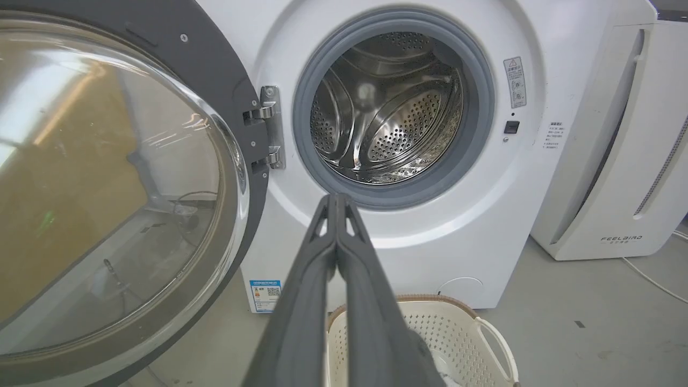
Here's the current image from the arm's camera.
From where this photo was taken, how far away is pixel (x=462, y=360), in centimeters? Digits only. 50.7
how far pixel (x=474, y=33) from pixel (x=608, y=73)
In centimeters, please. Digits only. 51.0
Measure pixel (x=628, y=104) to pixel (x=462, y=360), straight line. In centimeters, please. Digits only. 69.4
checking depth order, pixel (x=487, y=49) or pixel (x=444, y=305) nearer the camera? pixel (x=487, y=49)
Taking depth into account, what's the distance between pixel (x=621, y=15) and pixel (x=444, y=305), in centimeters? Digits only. 77.1
